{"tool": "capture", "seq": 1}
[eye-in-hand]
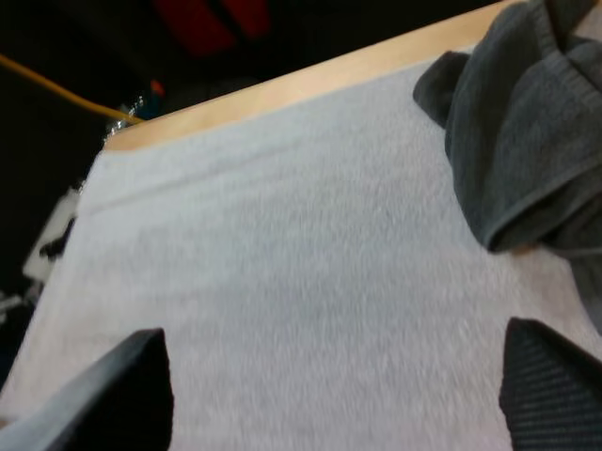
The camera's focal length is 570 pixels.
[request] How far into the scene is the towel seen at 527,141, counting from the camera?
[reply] ~44.4 cm
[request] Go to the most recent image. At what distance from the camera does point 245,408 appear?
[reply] ~52.2 cm
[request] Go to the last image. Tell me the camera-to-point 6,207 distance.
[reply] ~117.9 cm
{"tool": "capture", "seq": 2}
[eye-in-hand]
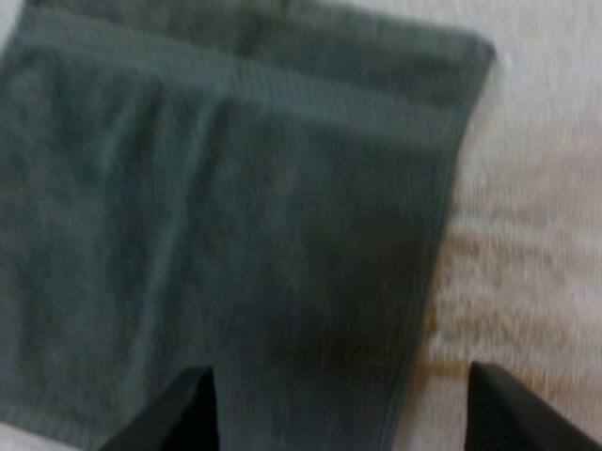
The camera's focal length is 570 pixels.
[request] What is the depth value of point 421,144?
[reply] ~32.4 cm
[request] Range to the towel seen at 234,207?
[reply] ~32.7 cm
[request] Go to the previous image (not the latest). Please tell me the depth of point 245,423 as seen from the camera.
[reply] ~51.3 cm
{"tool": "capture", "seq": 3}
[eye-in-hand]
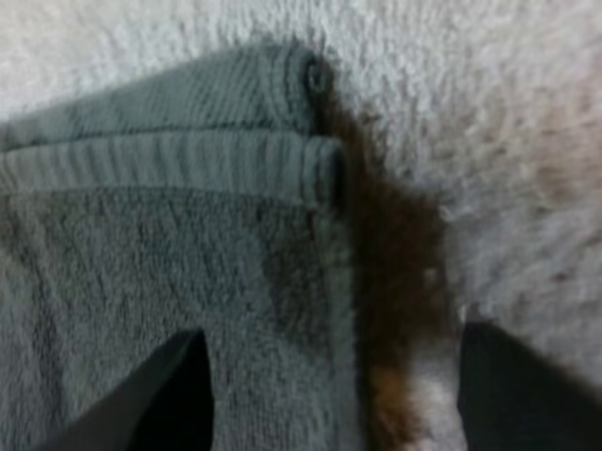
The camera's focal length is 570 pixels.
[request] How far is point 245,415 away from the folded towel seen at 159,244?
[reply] ~5.0 cm
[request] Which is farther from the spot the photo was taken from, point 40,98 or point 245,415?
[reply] point 40,98
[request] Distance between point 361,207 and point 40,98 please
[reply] ~12.2 cm
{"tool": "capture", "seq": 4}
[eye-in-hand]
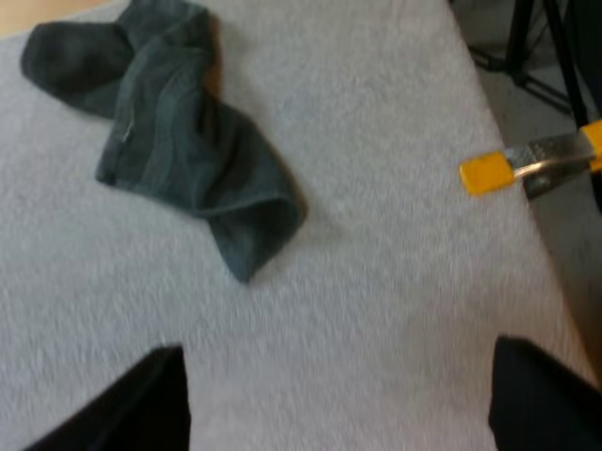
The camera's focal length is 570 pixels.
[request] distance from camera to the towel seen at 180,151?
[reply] ~43.9 cm
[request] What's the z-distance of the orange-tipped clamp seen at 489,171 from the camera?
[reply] ~42.0 cm
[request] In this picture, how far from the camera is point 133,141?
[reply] ~46.4 cm
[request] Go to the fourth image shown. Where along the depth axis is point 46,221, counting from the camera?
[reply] ~46.8 cm
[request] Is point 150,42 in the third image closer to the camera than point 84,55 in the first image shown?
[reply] yes
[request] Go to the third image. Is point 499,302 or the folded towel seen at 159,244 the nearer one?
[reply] point 499,302
